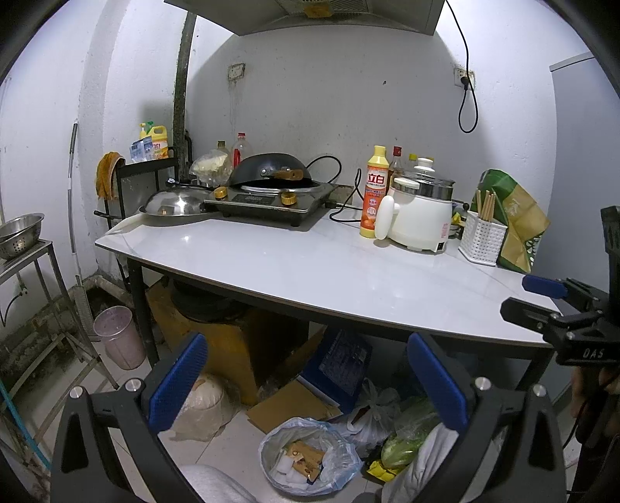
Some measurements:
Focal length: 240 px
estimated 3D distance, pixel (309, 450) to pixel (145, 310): 64.8 cm.
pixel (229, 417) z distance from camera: 74.2 cm.
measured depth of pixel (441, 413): 6.9 cm.
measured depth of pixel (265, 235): 57.2 cm.
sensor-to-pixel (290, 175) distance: 51.1 cm.
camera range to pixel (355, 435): 54.6 cm.
